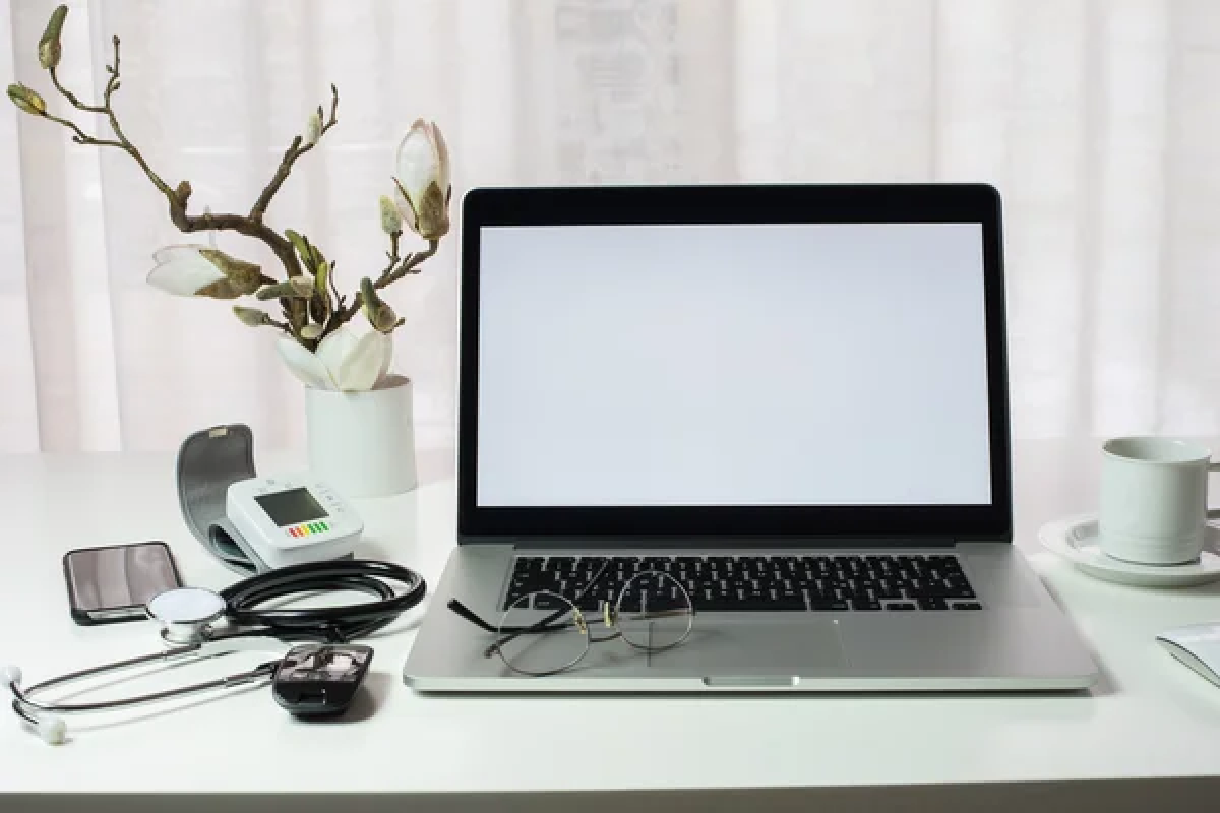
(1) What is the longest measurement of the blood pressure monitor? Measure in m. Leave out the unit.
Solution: 0.08
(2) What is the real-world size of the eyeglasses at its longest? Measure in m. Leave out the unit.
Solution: 0.13
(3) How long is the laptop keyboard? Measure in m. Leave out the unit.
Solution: 0.27
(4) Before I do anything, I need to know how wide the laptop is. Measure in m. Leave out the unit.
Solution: 0.34
